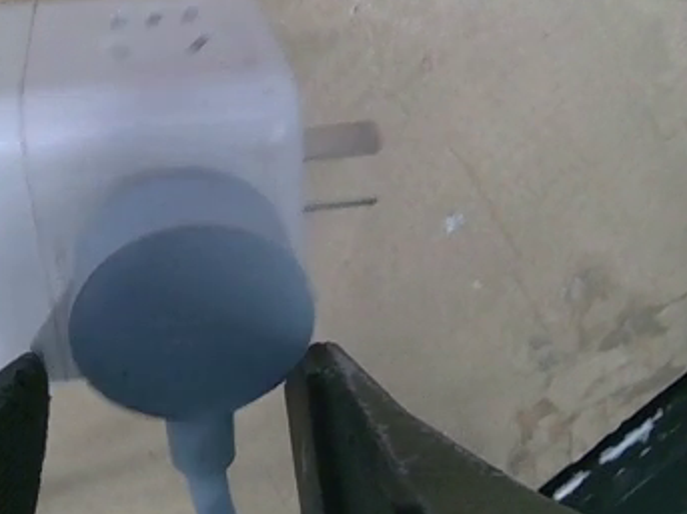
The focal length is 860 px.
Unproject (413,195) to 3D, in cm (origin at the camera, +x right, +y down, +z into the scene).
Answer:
(1.6, -1.5, 21.4)

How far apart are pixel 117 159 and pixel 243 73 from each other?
0.023 m

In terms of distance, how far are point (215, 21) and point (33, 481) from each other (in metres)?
0.081

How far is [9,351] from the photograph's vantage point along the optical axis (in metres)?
0.138

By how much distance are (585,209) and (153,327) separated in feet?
0.465

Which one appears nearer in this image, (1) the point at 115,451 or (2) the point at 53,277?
(2) the point at 53,277

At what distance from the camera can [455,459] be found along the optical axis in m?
0.102

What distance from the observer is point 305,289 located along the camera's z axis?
0.124m

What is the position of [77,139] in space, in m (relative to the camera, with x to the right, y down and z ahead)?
(-0.039, -0.017, 0.122)

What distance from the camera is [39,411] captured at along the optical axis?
5.16 inches

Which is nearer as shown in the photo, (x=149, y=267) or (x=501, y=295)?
(x=149, y=267)

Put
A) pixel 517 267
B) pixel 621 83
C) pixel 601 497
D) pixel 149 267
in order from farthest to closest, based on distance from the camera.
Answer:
pixel 601 497, pixel 517 267, pixel 621 83, pixel 149 267

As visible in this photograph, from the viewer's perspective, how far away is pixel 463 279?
23.1 cm

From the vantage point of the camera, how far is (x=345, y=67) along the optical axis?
192 mm

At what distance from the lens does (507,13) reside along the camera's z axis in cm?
19.6

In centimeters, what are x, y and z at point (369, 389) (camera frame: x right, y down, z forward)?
(0.3, 1.9, 12.9)

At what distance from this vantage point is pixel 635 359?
26.2 cm

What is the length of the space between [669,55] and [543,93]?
3.1 cm

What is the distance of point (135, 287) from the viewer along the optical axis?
4.58 inches

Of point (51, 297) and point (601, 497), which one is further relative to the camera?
point (601, 497)

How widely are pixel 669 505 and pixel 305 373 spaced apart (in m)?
0.201

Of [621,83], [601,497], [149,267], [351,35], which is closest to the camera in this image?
[149,267]

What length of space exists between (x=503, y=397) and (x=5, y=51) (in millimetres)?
174
